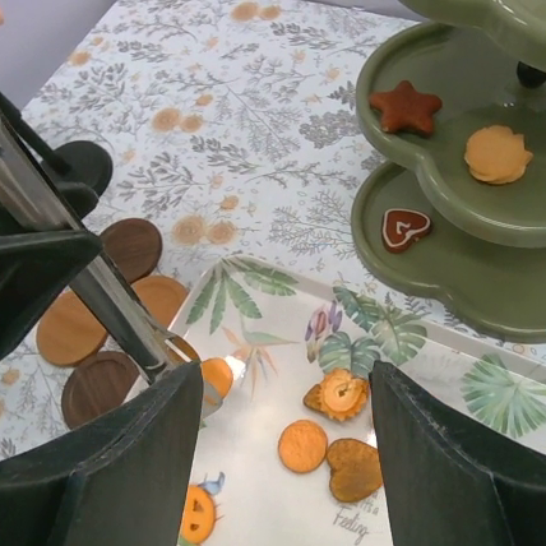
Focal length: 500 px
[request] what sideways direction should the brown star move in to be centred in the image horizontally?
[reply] Left
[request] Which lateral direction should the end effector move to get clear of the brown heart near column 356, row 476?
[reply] Left
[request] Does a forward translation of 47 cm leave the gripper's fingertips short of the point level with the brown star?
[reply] No
